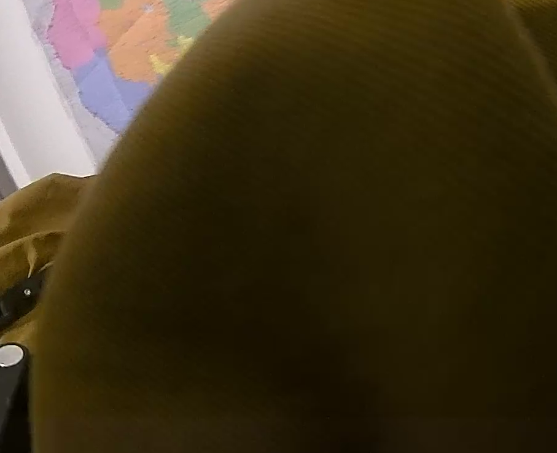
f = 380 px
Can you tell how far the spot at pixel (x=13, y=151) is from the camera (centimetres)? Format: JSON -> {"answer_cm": 107.6}
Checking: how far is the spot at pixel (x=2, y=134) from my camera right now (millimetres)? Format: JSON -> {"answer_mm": 1059}
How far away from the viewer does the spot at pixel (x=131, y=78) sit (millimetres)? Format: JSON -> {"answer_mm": 430}
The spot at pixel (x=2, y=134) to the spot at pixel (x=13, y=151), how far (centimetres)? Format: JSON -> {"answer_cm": 8.5}
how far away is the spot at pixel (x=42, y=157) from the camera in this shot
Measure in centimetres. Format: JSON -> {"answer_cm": 86.0}
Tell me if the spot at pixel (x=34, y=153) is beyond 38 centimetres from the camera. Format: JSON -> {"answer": true}
